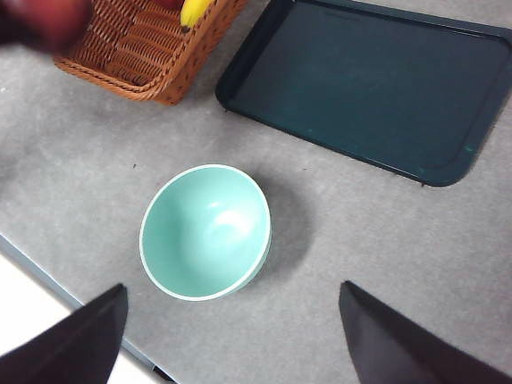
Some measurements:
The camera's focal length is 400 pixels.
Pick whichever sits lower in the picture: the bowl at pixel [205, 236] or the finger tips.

In the picture, the finger tips appear lower than the bowl at pixel [205, 236].

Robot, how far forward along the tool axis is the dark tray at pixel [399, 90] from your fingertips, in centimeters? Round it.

29 cm ahead.

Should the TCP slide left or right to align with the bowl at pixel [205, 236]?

Confirmed: left.

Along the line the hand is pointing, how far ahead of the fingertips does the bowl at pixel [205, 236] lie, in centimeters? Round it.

Estimated 25 cm.

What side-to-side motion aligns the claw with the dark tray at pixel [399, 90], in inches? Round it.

Estimate: 6 in to the right.

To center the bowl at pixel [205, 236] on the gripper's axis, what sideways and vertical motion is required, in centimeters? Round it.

Move 3 cm to the left and 11 cm down.

